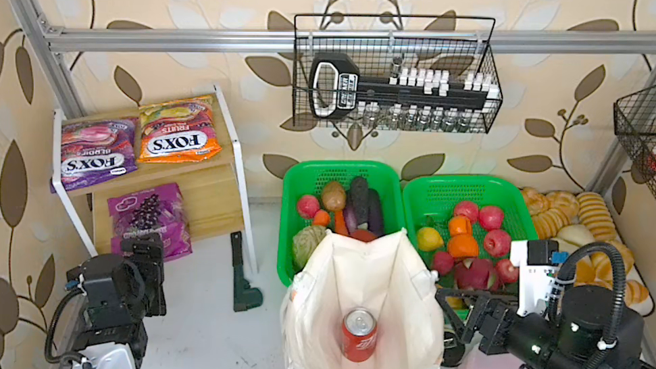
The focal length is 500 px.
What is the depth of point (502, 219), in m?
1.13
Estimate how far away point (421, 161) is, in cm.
116.7
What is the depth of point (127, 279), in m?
0.69
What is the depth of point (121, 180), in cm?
79.9
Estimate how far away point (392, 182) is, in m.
1.15
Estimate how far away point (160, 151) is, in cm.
80.7
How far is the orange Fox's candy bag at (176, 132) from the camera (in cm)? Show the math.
Physical span ≈ 12.4 cm
Endpoints: (139, 137), (214, 126)
Span in pixels = sqrt((214 - 139)^2 + (137 - 126)^2) = 76 px
Depth = focal length * physical span / span in pixels = 500 * 12.4 / 76 = 81.6 cm
